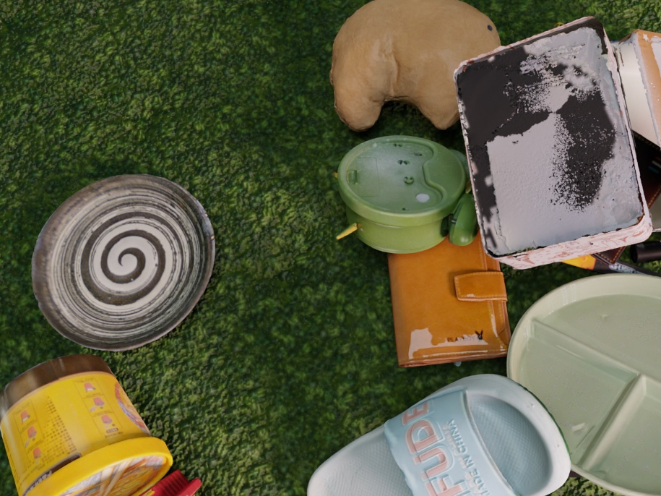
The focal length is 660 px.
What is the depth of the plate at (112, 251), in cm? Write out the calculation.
Endpoints: (32, 262), (214, 262)
Physical span ≈ 17.9 cm
Span in the image = 214 − 32 = 182 px
Depth = focal length × physical span / span in the image = 660 × 17.9 / 182 = 64.9 cm
